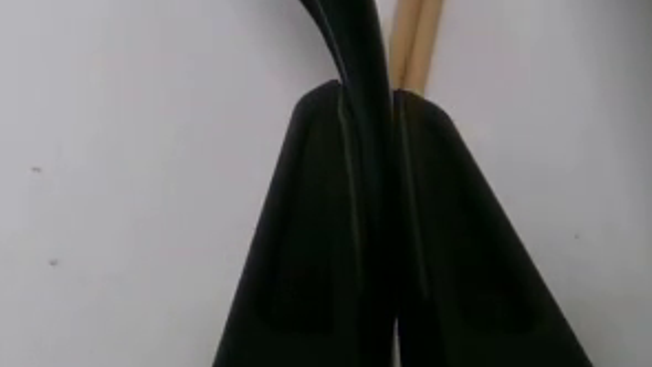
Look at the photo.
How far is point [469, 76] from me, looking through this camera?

It's roughly 223 mm from the lens.

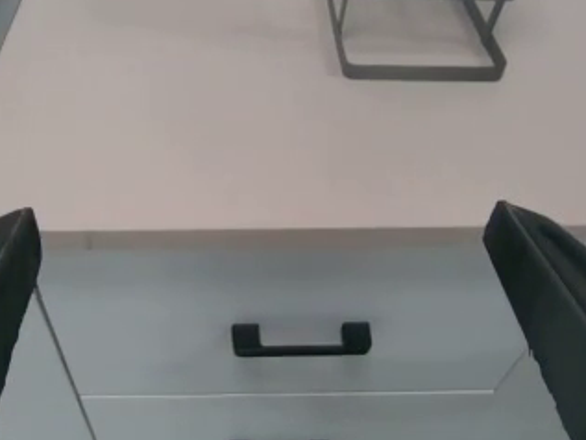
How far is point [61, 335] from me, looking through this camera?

It's roughly 438 mm from the lens.

